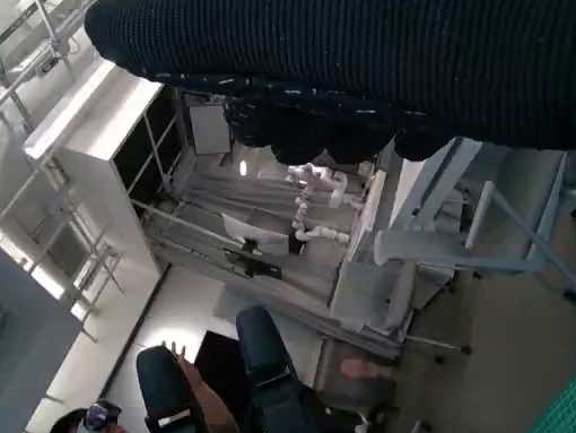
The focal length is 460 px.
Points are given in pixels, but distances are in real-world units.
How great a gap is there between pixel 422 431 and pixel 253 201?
286.7cm

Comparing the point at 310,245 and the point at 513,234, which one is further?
the point at 310,245

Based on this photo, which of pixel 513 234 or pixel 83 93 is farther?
pixel 83 93

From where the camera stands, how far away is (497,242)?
4.427ft

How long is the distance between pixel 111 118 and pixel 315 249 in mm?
2311

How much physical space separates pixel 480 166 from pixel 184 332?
11.389 ft

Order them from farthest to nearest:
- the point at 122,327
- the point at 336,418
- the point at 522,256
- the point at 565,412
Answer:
the point at 122,327
the point at 336,418
the point at 522,256
the point at 565,412

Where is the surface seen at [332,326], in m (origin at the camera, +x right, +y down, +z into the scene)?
(0.416, 1.016, 4.238)

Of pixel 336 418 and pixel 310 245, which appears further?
pixel 310 245

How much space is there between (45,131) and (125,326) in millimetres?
2154

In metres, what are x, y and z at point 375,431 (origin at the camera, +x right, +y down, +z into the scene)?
(0.721, 1.763, 3.749)

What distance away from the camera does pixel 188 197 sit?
4951mm

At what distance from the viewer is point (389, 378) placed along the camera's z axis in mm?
4023

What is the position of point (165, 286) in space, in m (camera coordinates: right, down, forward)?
(-1.212, 0.692, 4.539)

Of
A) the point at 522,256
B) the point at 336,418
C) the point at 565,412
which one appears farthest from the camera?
the point at 336,418

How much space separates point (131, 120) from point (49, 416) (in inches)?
102.97

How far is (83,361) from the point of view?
13.387 feet

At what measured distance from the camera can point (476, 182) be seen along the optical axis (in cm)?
159.1

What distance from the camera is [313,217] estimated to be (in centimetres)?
451.6

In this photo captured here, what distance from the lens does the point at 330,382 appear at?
4.07 meters

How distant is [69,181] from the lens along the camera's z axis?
131.53 inches

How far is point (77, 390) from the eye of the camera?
156.52 inches

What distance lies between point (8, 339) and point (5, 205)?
93.4cm
